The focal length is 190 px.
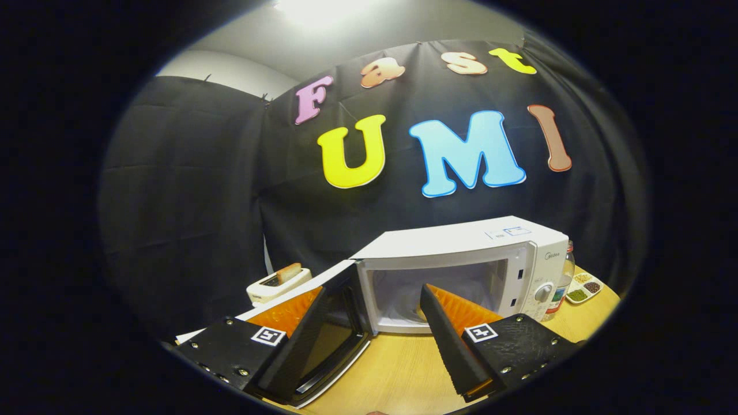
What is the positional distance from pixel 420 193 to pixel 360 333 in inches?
19.89

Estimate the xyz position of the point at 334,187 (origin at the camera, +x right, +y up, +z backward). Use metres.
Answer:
(-0.161, 0.126, -0.740)

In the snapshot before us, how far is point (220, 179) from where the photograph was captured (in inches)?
26.13

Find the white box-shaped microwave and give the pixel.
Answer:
(461, 271)

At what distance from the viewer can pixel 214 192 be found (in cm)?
63.3

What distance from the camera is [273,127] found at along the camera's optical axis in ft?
2.863

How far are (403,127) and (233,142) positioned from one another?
2.804 ft

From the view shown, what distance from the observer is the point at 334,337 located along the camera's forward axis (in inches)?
9.37

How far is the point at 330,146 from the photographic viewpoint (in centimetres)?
74.4

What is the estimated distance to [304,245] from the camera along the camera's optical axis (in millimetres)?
814

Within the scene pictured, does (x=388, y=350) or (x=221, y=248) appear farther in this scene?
(x=221, y=248)

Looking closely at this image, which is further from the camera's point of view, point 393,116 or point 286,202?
point 286,202

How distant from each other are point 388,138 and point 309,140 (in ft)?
1.274

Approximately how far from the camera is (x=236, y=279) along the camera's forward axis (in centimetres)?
68.4

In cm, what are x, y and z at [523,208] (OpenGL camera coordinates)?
(48.2, 2.3, -47.2)

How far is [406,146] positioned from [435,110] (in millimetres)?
201

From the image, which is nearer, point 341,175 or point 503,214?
point 503,214

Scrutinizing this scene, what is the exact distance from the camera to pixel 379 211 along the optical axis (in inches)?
26.71
